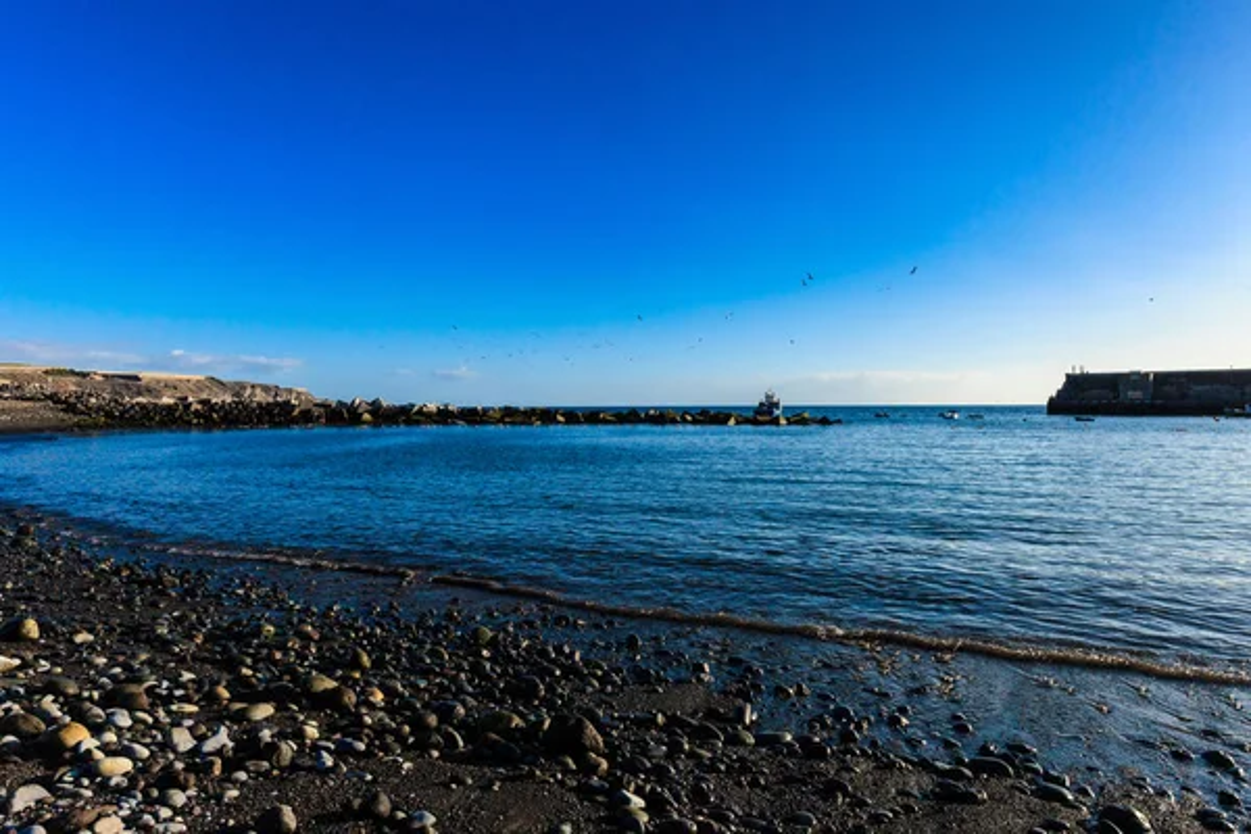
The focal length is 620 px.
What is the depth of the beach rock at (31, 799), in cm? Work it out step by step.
Endpoints: (7, 812), (50, 793)
True size ≈ 36.3 cm
Size in pixels = √((50 - 7)² + (812 - 793)²) = 47 px
Distance from the camera = focal length · true size / size in pixels = 620 · 36.3 / 47 = 478.9 cm
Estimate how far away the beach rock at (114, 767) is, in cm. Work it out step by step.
Endpoints: (95, 767), (134, 767)
True size ≈ 33.6 cm
Size in pixels = 134 - 95 = 39 px
Distance from the camera = focal length · true size / size in pixels = 620 · 33.6 / 39 = 534.2 cm
